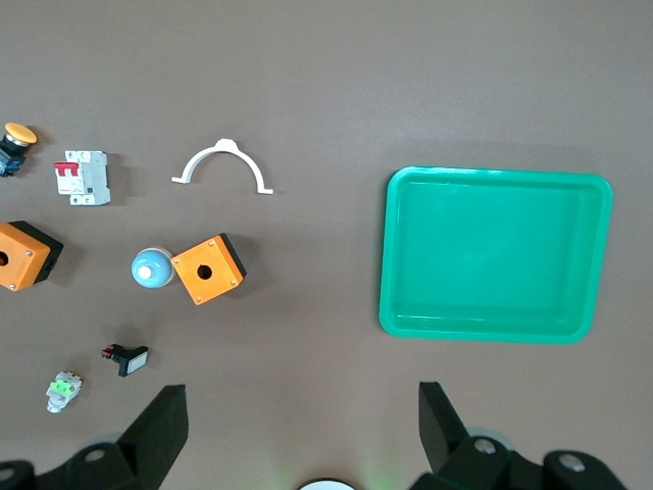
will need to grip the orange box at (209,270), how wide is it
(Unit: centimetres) Somewhere near 8.6 centimetres.
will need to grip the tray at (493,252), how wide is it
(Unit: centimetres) Somewhere near 32.7 centimetres.
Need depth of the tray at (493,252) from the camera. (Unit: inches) Its depth is about 24.3 inches.
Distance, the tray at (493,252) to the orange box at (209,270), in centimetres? That's roughly 43.4 centimetres.
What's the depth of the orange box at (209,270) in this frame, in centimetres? Somewhere near 57.7 centimetres.
